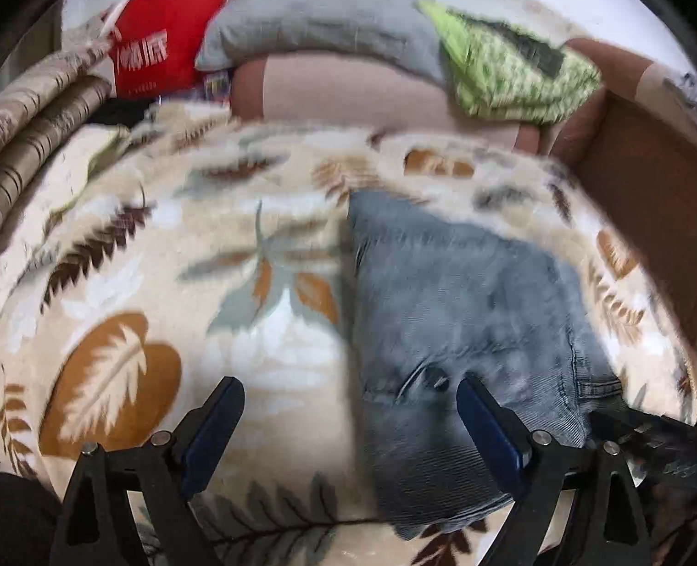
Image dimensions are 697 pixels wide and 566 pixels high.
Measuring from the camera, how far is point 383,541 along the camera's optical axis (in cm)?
10.5

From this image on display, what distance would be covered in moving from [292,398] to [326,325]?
0.193 ft

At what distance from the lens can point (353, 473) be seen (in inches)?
5.06

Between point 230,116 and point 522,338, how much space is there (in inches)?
27.60

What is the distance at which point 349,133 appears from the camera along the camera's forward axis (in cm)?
48.9

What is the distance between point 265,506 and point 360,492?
0.05m

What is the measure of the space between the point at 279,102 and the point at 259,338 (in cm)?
58.5

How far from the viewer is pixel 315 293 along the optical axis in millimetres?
214

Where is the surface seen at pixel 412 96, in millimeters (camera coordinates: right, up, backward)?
(144, 429, -529)

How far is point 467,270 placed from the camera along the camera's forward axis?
0.557ft

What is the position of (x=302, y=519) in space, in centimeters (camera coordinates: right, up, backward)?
(-2.5, -12.5, -10.8)

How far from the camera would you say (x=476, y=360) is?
0.453 feet

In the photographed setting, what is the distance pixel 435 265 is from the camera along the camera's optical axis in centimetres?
17.0

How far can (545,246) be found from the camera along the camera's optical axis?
292 mm

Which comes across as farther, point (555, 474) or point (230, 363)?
point (230, 363)

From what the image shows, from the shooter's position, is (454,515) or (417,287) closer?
(454,515)

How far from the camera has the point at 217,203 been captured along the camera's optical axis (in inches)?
11.18

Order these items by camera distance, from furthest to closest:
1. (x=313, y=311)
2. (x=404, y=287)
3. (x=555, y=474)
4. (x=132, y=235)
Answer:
1. (x=132, y=235)
2. (x=313, y=311)
3. (x=404, y=287)
4. (x=555, y=474)

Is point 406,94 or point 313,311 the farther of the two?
point 406,94

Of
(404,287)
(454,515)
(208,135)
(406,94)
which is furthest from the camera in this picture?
(406,94)

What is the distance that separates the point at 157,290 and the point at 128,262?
6.5 cm

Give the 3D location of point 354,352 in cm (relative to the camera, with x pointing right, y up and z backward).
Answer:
(0.4, -4.6, -18.2)

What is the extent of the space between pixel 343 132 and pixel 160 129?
421 mm
